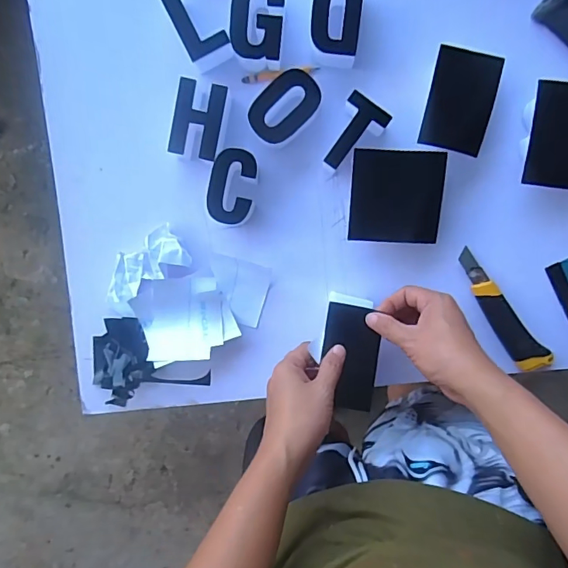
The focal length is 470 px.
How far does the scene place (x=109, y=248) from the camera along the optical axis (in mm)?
578

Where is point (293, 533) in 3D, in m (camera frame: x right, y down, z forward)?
(0.009, 0.247, 0.454)

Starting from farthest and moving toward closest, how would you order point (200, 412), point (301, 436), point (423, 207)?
point (200, 412) > point (423, 207) > point (301, 436)

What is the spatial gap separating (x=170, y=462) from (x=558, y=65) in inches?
51.59

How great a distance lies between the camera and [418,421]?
61.5cm

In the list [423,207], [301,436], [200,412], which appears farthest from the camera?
[200,412]

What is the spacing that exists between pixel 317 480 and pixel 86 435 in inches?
40.98

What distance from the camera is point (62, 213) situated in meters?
0.57

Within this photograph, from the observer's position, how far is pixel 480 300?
567mm

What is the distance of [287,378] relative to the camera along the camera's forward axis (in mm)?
472

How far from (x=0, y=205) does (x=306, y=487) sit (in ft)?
4.13

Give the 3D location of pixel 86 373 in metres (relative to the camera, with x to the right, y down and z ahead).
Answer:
(-0.246, 0.111, 0.580)

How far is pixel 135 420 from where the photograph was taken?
1.35m

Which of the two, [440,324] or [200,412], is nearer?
[440,324]

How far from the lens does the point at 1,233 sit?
4.442 feet

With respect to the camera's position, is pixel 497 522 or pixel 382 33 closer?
pixel 497 522

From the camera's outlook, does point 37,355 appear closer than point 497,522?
No

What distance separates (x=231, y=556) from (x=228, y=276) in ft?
1.02

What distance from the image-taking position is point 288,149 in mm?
565

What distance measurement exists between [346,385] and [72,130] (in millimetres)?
438

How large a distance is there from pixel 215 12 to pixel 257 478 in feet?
1.60

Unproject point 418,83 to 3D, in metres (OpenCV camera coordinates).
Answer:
(0.158, -0.235, 0.554)

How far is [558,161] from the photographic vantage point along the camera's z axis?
1.683 ft
